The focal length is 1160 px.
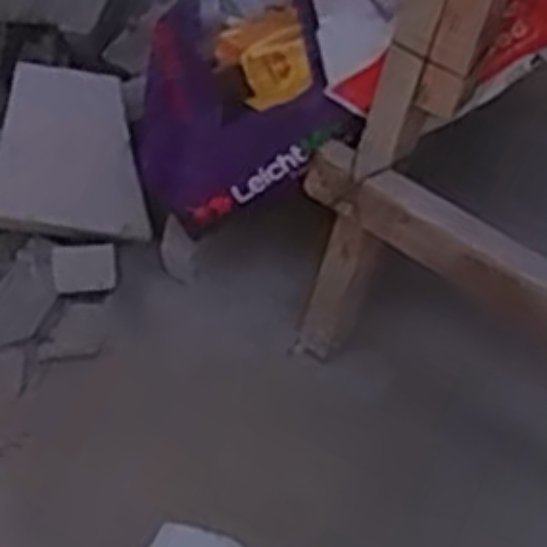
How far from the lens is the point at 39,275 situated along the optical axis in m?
1.361

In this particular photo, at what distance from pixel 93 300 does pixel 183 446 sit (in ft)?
0.664

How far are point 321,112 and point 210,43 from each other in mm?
157

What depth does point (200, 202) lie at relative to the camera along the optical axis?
121.8 cm

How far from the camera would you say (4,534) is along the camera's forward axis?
123.3 cm

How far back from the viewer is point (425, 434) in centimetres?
126.7

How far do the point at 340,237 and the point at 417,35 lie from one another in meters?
0.249

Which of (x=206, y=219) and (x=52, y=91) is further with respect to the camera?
(x=52, y=91)

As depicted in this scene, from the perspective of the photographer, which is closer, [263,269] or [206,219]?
[206,219]

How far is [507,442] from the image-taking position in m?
1.245

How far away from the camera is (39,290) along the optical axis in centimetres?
135.5

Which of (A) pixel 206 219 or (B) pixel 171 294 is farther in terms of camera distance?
(B) pixel 171 294

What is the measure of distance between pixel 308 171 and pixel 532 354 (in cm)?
31.7

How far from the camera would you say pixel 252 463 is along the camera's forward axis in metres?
1.272

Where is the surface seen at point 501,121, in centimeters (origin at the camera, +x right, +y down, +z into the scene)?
(26.7, -17.7, 134.5)

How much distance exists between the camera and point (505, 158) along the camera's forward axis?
1.366 meters

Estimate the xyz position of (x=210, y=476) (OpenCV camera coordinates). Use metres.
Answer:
(-0.068, 0.215, 1.270)

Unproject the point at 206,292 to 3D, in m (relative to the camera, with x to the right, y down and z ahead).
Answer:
(-0.078, 0.021, 1.347)

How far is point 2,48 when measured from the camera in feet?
4.860

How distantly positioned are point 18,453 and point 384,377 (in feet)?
1.333

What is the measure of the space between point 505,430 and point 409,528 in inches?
5.62
